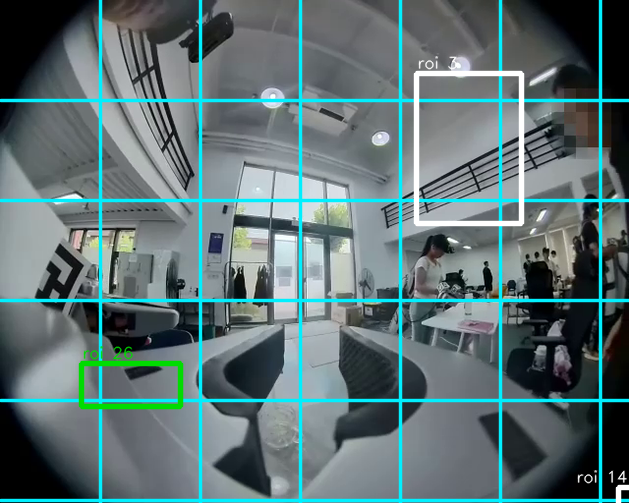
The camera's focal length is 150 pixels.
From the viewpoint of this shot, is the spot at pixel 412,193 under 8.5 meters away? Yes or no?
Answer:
yes
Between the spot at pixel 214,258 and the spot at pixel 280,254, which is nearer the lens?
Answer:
the spot at pixel 214,258
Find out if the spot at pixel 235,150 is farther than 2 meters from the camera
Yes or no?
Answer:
yes
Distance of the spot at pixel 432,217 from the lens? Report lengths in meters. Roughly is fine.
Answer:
3.1 meters
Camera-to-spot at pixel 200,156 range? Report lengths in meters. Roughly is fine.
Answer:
2.9 meters
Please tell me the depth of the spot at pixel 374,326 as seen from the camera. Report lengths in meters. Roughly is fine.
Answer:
3.0 meters
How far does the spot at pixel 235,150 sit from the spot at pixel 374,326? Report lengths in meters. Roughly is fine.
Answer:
5.7 meters
